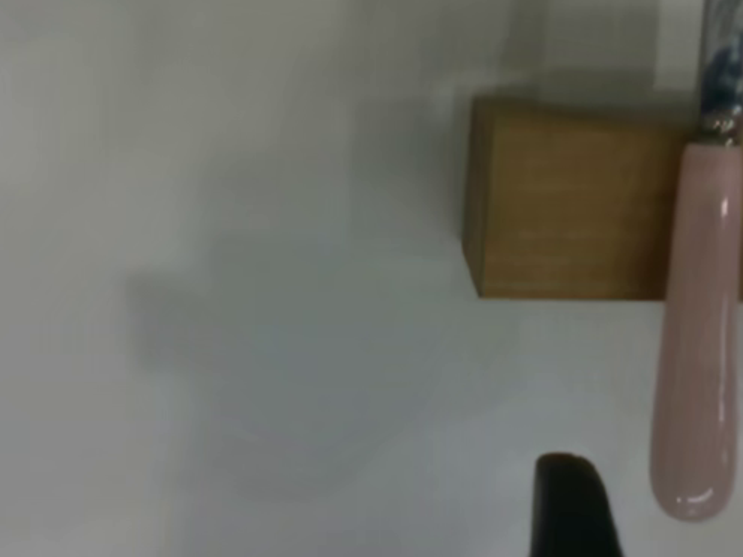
(1) 2.4 cm wide hole, the pink handle pass or not
Solution: Yes.
(2) Check the length of the pink handle.
Solution: 5.8 cm.
(3) the depth at the pink handle?
Solution: 14.2 cm.
